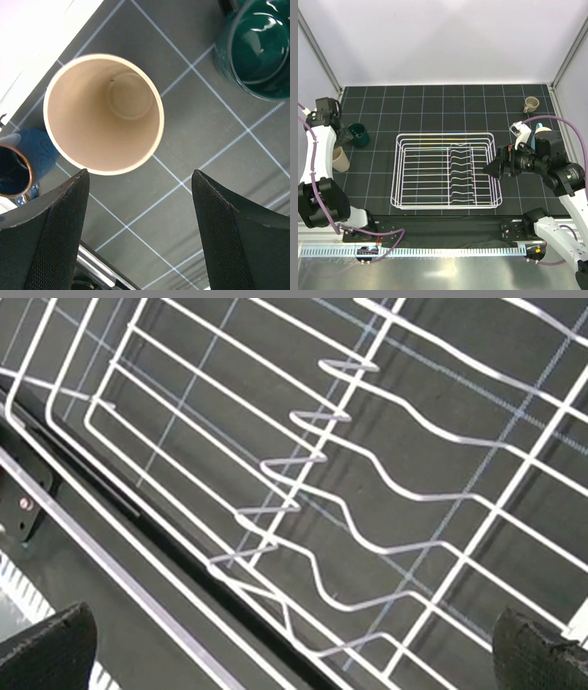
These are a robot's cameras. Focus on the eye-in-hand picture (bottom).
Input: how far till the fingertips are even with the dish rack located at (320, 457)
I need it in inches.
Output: 8.6 in.
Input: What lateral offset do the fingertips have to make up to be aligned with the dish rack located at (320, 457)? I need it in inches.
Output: 0.5 in to the right.
